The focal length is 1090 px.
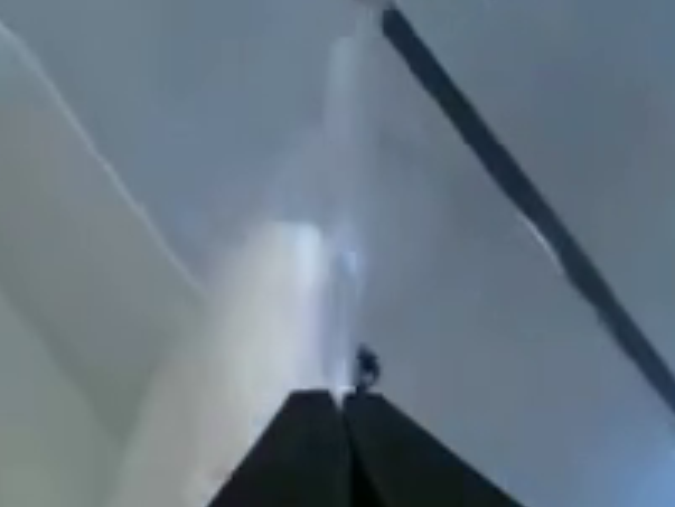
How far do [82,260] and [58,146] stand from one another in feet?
0.121

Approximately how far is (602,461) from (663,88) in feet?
2.759

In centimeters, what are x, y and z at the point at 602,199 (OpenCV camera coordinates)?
(47.3, -9.7, 202.0)

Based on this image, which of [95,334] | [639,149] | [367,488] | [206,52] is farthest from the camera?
[639,149]

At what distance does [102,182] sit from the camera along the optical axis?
0.980ft

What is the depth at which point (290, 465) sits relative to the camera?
3.41 inches

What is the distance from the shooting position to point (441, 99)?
184.6cm

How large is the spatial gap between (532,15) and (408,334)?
0.766m

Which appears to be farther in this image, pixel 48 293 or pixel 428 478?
pixel 48 293

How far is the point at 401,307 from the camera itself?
1639mm

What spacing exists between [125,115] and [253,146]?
20.4 centimetres

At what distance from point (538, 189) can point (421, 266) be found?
1.131ft

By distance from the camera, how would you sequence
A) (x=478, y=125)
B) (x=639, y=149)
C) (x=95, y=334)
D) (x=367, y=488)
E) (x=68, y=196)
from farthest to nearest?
(x=639, y=149) → (x=478, y=125) → (x=95, y=334) → (x=68, y=196) → (x=367, y=488)

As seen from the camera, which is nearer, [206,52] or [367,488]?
[367,488]

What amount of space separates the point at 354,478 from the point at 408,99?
5.697 ft

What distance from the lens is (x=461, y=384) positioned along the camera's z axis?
1.666m

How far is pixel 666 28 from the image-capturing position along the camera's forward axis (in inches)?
92.42

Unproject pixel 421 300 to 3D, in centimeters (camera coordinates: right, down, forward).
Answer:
(12.2, 7.1, 166.6)

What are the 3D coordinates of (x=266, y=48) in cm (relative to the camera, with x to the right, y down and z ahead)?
(-11.0, -30.9, 164.7)

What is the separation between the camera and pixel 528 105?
198.4 cm

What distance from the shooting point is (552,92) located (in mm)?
2036

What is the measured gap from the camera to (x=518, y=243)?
1846 mm
